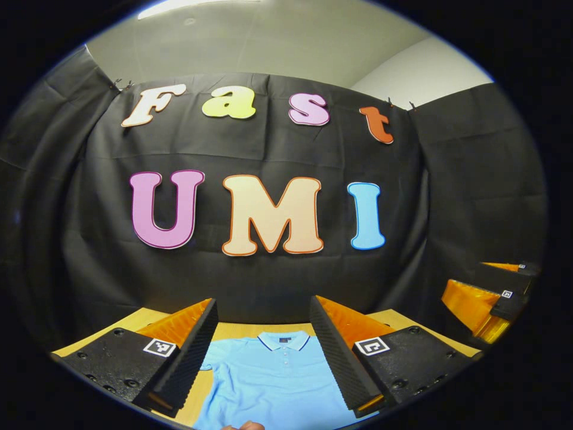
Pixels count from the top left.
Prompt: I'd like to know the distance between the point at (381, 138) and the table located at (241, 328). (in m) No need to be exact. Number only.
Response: 1.04

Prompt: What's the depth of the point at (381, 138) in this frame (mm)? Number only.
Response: 739

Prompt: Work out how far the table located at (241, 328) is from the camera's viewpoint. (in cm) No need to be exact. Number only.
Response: 53

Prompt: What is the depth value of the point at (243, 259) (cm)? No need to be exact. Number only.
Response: 57

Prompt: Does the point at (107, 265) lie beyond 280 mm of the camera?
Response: Yes.

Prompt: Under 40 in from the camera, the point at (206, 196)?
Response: Yes.

